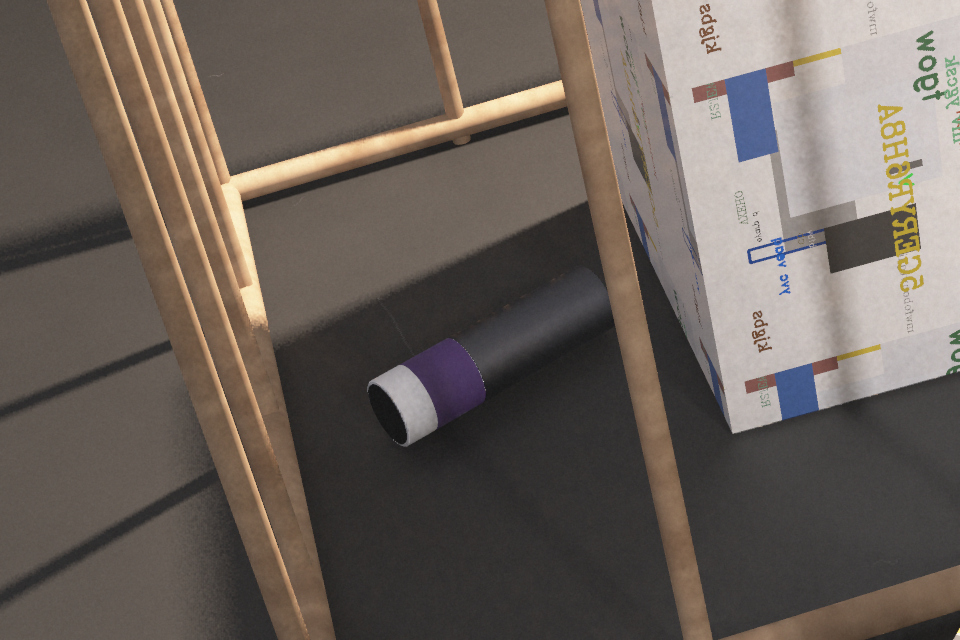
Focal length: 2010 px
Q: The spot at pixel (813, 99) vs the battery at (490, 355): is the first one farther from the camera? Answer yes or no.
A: no
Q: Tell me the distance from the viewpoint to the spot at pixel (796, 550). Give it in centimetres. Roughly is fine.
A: 34
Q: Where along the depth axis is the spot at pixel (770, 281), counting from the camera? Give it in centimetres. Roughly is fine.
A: 35
